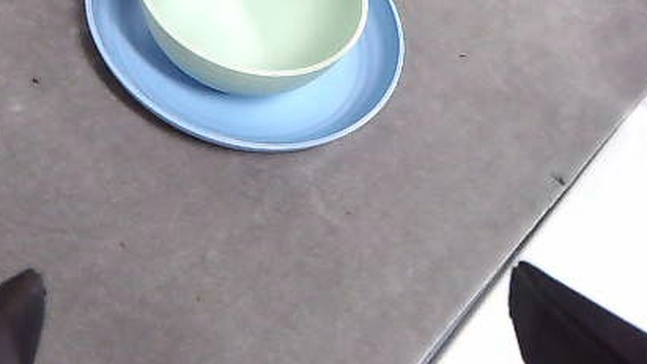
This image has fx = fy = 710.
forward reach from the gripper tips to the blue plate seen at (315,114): 299 mm
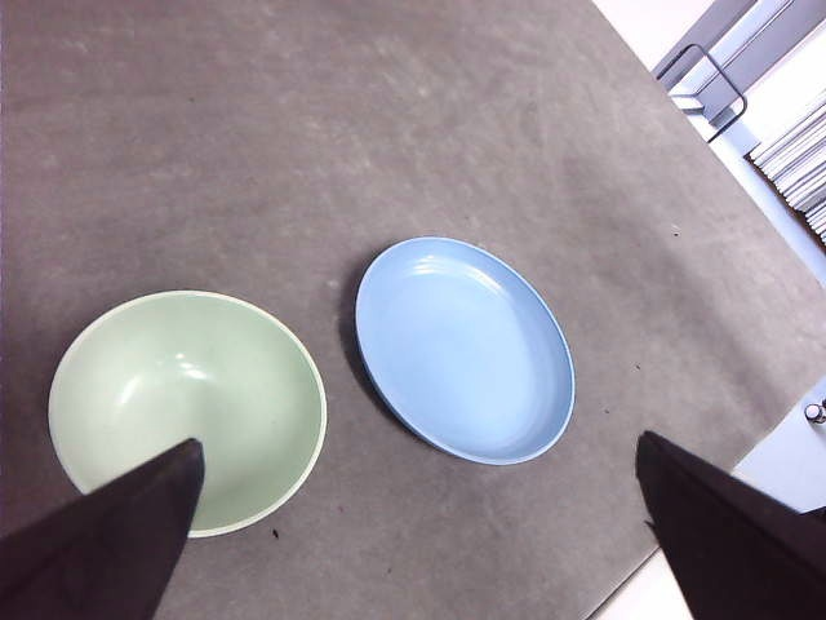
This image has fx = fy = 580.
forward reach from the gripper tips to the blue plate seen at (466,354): 330 mm
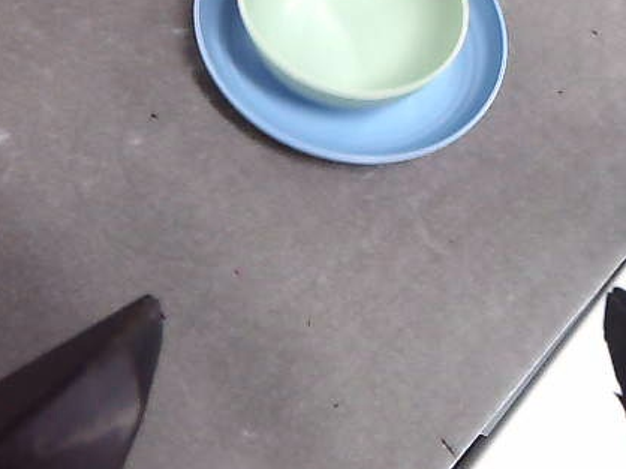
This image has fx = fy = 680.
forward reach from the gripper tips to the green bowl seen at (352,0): 379 mm
